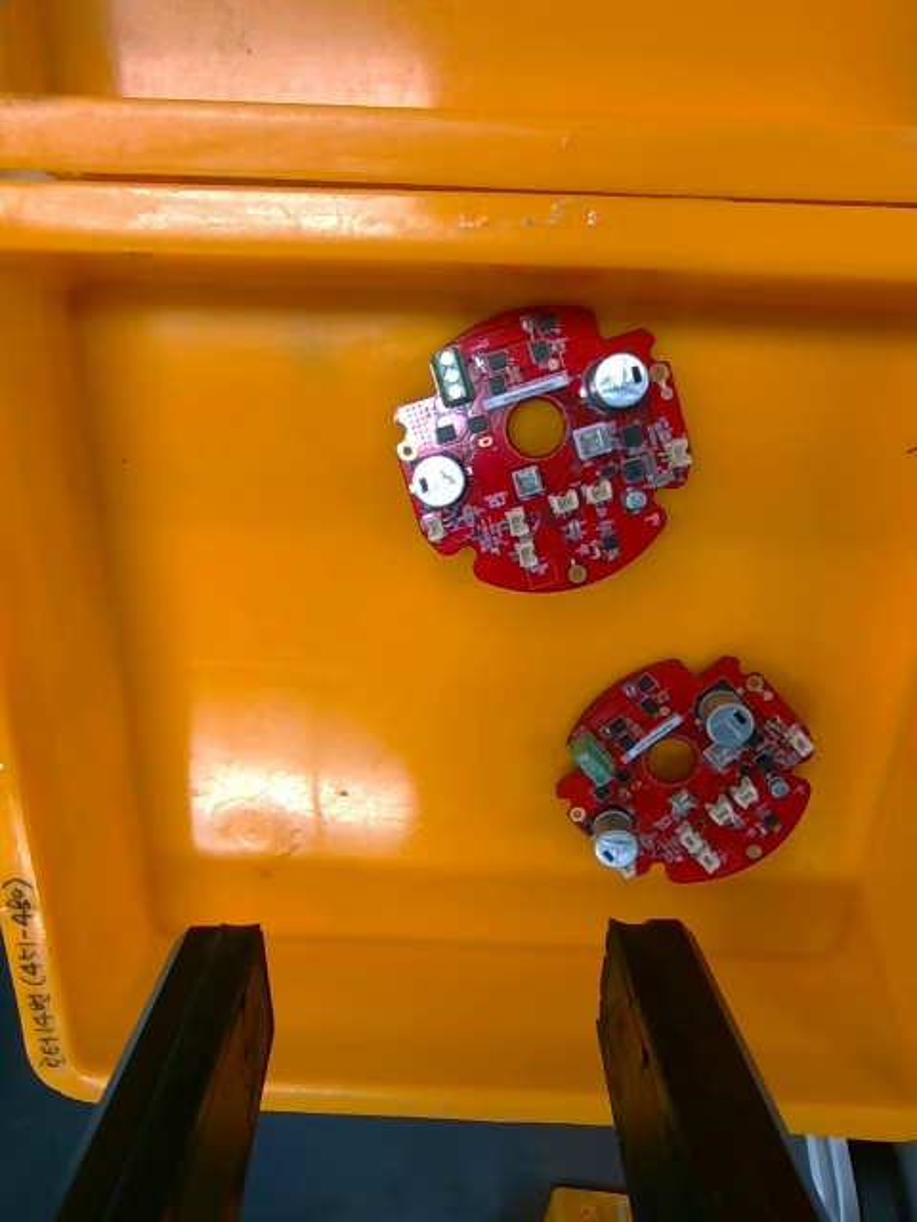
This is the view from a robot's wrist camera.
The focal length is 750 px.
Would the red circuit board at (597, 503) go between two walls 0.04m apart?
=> no
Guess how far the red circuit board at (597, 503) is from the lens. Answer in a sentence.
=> From the viewpoint of this photo, the red circuit board at (597, 503) is 24.2cm away.
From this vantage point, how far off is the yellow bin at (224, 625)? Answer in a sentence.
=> Measured from the camera, the yellow bin at (224, 625) is 27.9cm away.
